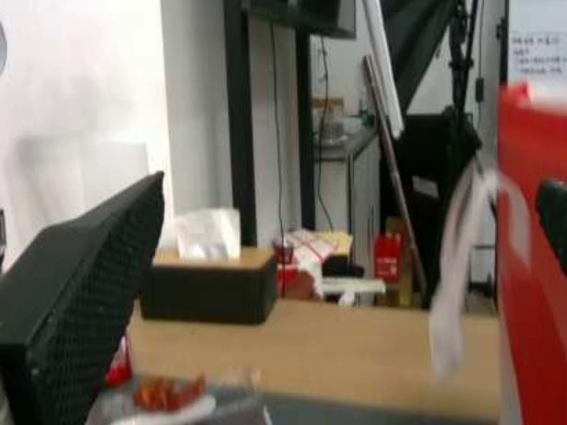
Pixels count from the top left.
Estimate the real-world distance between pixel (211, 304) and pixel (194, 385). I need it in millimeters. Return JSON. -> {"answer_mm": 199}
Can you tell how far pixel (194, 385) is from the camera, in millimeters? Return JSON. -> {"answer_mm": 582}
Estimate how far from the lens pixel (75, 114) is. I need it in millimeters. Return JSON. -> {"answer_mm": 919}
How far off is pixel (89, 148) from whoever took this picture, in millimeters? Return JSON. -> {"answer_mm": 866}
